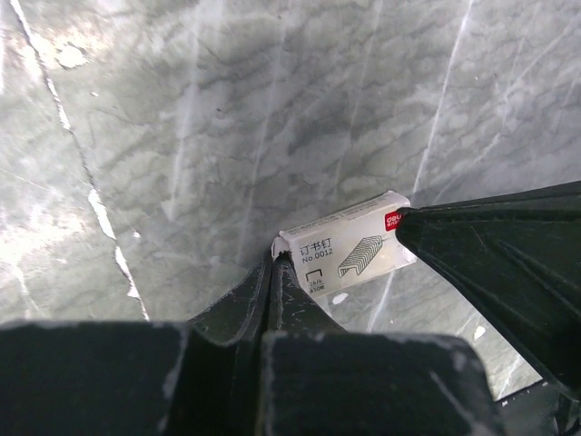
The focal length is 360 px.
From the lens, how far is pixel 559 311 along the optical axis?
113 millimetres

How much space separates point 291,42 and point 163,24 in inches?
1.70

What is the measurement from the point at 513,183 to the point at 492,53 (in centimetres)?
6.7

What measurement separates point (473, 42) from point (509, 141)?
0.175 feet

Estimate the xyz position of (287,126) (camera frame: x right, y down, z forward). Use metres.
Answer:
(-0.001, -0.036, 0.136)

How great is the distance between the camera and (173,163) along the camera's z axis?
5.02 inches

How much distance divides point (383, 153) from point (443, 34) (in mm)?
52

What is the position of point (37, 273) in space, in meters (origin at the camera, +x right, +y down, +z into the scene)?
(-0.090, 0.019, 0.126)

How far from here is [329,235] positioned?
139 millimetres

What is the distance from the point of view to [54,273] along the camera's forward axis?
12.8 centimetres

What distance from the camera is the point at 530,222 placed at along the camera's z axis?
0.112m

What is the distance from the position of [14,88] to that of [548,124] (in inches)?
8.85

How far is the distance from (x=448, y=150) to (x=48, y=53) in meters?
0.157

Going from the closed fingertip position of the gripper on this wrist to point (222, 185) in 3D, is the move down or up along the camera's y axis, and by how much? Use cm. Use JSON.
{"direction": "up", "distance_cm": 3.1}

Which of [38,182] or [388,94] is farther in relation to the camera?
[388,94]

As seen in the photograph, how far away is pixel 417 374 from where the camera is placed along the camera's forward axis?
0.102ft

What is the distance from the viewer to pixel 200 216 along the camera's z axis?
0.137 meters

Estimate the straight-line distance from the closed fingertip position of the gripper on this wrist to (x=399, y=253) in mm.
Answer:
53

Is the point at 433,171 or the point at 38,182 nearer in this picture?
the point at 38,182

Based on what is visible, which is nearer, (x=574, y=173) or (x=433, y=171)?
(x=433, y=171)

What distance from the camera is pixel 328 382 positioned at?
0.031 metres

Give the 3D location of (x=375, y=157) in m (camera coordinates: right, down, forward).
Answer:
(0.037, -0.027, 0.152)

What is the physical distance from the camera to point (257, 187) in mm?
141

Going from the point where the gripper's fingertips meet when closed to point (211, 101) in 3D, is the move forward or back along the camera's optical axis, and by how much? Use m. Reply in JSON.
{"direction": "back", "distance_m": 0.025}

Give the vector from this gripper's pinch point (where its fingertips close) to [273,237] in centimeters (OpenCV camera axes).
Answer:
(-0.1, -1.0, 0.1)

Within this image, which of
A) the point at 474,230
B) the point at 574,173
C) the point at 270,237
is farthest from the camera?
the point at 574,173

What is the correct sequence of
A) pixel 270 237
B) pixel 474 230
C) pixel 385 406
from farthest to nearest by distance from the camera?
pixel 270 237
pixel 474 230
pixel 385 406
